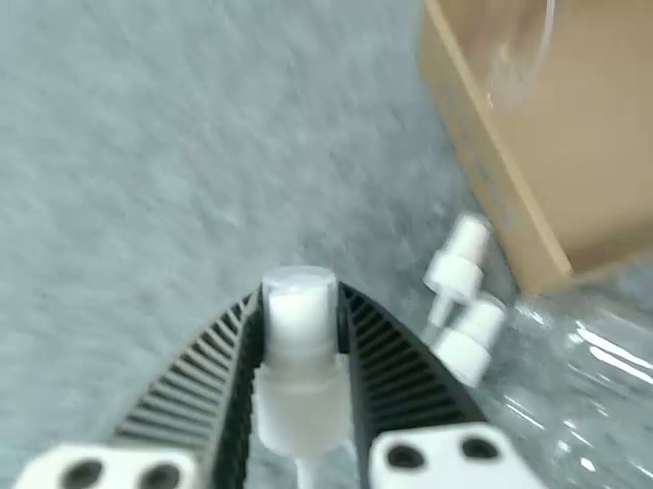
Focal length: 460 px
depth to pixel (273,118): 283 millimeters
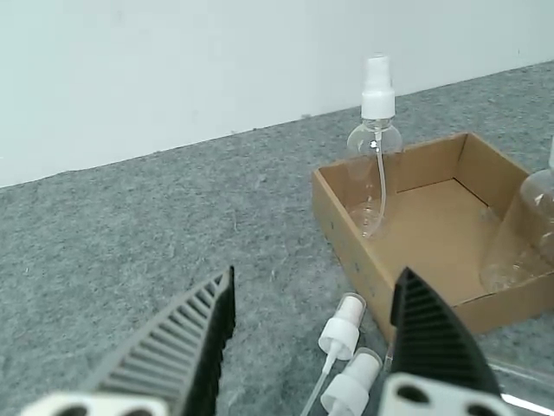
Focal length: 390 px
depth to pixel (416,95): 500 millimeters
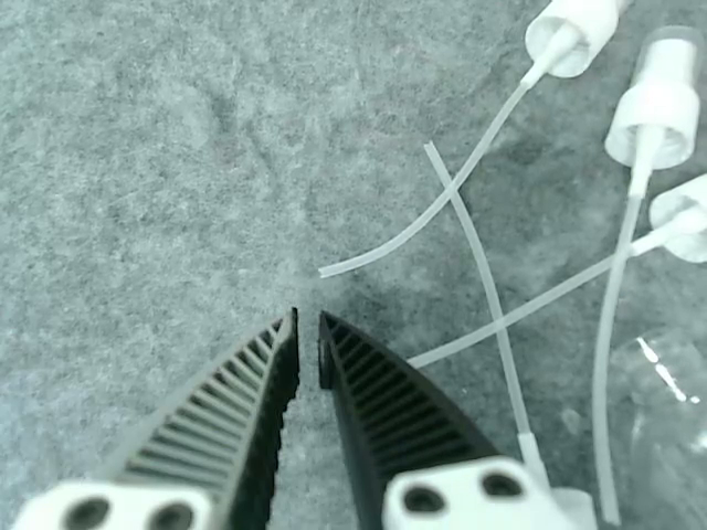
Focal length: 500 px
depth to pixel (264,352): 117 millimeters
